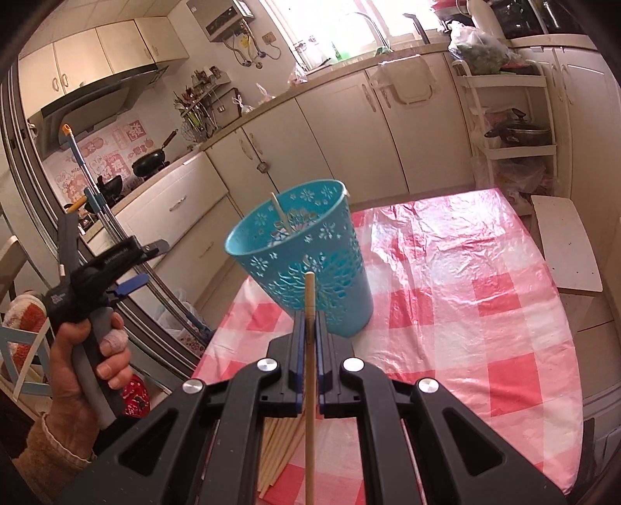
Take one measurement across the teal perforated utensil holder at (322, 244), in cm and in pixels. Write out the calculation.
Real size ≈ 10.6 cm
Edge pixels: (253, 278), (360, 251)
Apparent size = √((360 − 253)² + (278 − 251)²) = 110 px
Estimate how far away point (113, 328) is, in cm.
18.6
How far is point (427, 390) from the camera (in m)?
0.061
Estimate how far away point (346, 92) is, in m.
0.880
